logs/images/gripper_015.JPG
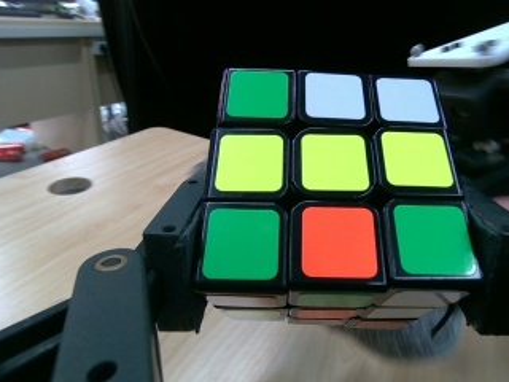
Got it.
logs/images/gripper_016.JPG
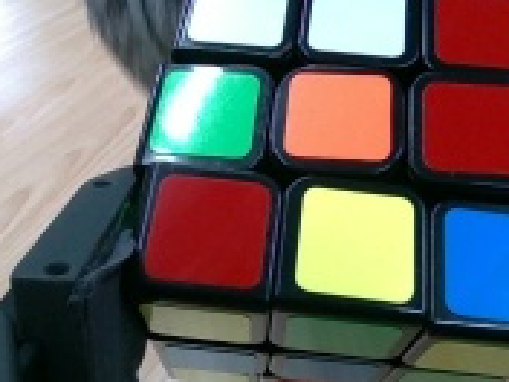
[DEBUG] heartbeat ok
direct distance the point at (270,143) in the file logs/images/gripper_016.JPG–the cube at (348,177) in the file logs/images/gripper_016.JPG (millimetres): 12
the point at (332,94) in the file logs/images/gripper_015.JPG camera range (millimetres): 95
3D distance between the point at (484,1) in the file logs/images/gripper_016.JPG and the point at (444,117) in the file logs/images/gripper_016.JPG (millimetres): 30
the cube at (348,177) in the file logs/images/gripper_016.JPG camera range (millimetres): 87
